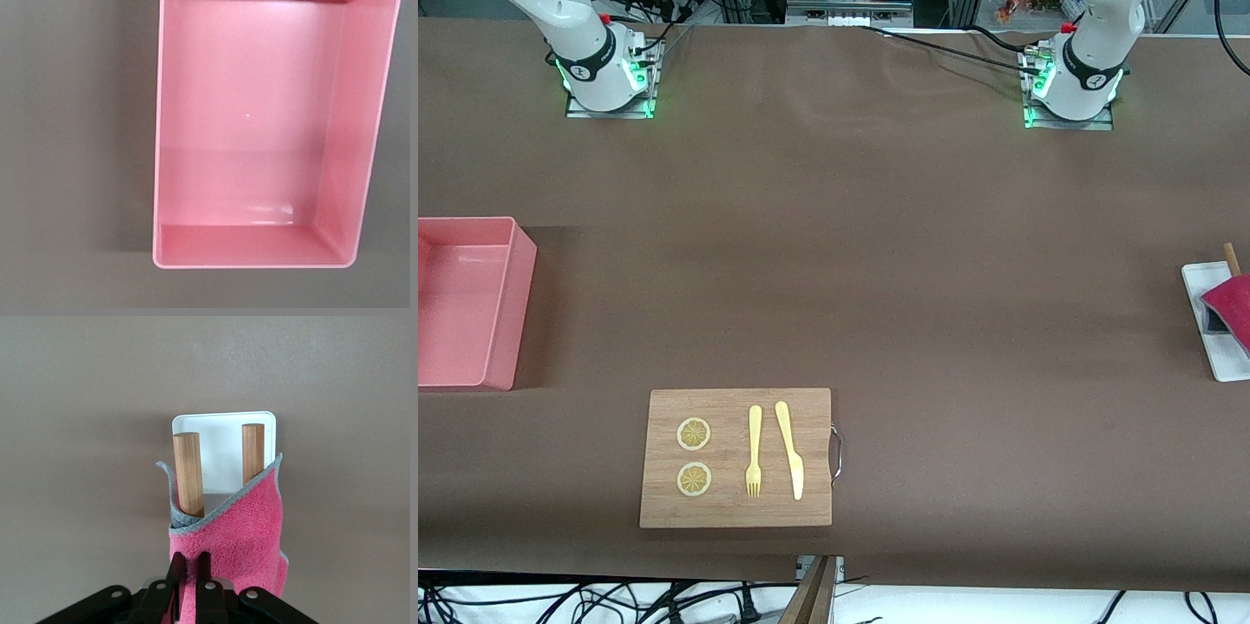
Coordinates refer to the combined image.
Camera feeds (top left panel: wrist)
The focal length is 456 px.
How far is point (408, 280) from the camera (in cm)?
66.1
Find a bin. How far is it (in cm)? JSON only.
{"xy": [370, 118], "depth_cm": 49.7}
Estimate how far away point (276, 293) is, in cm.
65.9
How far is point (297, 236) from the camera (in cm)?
60.0
